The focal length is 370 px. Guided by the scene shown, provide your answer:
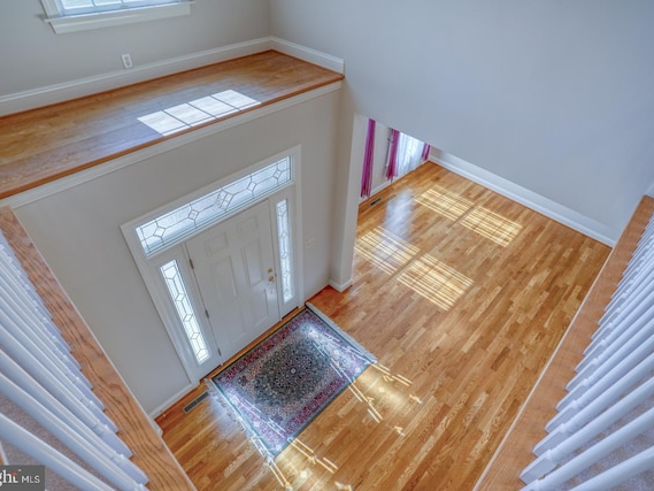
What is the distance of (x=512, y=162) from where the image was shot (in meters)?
2.79

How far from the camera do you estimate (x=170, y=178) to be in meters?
2.72

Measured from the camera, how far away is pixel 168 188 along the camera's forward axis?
2.74 meters

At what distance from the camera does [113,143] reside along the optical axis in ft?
8.06

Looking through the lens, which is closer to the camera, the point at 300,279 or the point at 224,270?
the point at 224,270

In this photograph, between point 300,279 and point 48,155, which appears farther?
point 300,279

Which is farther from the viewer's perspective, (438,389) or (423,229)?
(423,229)

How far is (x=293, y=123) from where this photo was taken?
3.32m

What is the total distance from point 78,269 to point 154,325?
903 millimetres

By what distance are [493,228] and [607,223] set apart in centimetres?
396

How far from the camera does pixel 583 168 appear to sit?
2481 millimetres

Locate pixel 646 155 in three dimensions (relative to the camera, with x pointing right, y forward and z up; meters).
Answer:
(1.95, 2.20, 0.55)

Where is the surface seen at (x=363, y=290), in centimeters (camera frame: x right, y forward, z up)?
(53, 520, -64)

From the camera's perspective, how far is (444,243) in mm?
6064

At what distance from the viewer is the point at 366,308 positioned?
16.2ft

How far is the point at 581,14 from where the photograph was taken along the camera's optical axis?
6.99 ft

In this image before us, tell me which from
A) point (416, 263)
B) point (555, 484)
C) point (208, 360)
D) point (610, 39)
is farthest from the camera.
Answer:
point (416, 263)

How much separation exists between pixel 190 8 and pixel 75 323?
2948 millimetres

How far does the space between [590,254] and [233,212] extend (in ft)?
19.1

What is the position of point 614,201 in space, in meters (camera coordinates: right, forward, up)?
(1.95, 2.44, 0.29)

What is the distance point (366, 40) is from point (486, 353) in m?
3.75

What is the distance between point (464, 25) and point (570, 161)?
1.21m

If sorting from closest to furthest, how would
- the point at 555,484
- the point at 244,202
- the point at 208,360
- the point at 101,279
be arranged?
the point at 555,484
the point at 101,279
the point at 244,202
the point at 208,360
